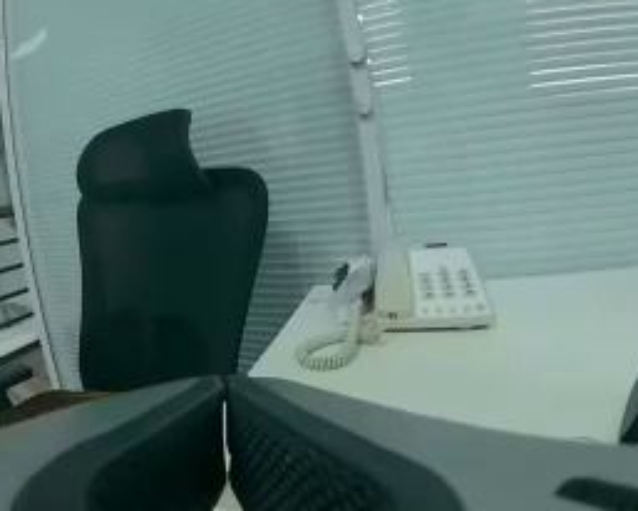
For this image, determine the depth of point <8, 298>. 189.8 cm
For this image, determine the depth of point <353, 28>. 65.1 cm
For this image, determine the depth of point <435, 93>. 67.6 cm
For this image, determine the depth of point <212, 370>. 65.5 cm
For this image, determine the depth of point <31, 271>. 105.2 cm
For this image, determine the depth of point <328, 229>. 78.9 cm
